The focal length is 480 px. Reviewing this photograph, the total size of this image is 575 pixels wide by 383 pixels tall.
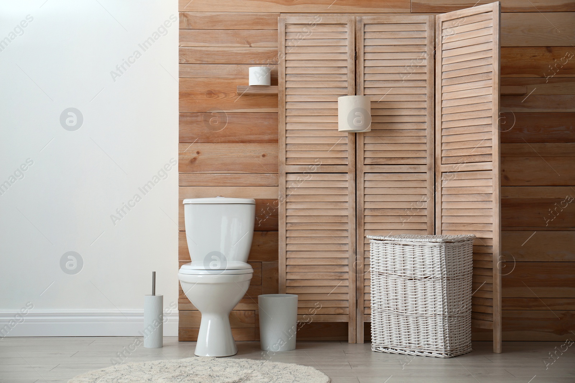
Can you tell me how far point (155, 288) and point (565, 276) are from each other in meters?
2.22

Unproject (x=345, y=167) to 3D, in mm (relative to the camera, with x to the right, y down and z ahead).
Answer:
(306, -127, 2527)

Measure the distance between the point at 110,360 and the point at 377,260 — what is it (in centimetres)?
133

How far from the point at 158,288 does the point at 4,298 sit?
2.83ft

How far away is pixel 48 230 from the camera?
108 inches

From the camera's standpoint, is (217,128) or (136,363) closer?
(136,363)

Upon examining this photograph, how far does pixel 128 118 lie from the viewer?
2760 mm

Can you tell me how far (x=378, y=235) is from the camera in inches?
98.0

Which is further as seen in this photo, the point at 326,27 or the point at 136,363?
the point at 326,27

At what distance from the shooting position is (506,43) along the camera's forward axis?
265 centimetres

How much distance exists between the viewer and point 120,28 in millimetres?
2770

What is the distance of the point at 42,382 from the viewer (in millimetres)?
1868

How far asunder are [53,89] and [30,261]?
3.25 feet

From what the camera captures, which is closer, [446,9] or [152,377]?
[152,377]

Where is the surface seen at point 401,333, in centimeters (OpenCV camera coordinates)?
(54, 68, 229)

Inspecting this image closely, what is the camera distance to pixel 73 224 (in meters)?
2.73

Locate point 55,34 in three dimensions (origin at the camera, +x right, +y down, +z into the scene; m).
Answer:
(-1.34, -0.91, 2.75)

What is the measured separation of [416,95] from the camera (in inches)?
99.4

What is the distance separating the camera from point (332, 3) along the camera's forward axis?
2.66 meters

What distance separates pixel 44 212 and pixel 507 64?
274 cm

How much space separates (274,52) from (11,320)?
2095 mm
